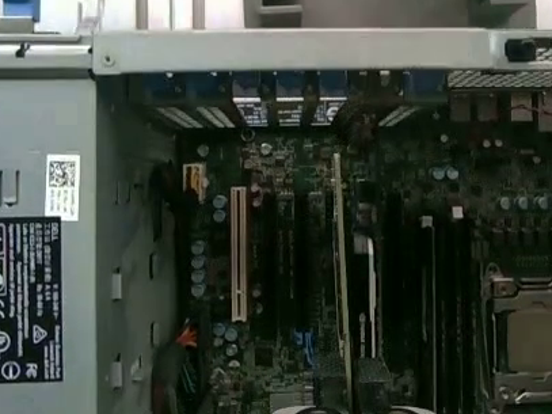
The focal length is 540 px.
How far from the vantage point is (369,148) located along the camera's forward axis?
35.7cm

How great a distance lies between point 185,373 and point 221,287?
5.9 cm

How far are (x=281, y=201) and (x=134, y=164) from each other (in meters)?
0.117

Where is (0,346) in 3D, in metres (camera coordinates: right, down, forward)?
(-0.106, 0.054, 0.218)

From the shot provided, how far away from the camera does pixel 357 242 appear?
0.352 meters

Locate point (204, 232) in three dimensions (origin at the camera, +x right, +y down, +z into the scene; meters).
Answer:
(-0.047, 0.017, 0.359)

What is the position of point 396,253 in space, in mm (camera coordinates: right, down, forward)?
(81, 31, 356)

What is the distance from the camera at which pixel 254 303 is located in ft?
1.180

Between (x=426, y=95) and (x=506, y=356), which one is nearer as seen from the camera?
(x=426, y=95)

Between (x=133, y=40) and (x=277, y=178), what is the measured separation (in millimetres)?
168

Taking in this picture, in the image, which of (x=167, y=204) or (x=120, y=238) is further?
(x=167, y=204)

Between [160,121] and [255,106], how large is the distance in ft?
0.224

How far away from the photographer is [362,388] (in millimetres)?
140

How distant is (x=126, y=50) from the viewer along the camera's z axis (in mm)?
209

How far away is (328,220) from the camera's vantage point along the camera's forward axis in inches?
14.10

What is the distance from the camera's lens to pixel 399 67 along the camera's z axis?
206 millimetres

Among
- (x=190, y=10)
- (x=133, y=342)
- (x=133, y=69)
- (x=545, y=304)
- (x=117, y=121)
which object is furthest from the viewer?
(x=190, y=10)

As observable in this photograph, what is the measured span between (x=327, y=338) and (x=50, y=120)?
0.225 m

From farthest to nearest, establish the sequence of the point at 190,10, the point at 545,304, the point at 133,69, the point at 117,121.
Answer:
the point at 190,10
the point at 545,304
the point at 117,121
the point at 133,69

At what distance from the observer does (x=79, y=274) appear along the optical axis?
217mm

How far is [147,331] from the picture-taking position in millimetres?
294

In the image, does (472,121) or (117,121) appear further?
(472,121)

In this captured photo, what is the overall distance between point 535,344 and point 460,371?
53mm
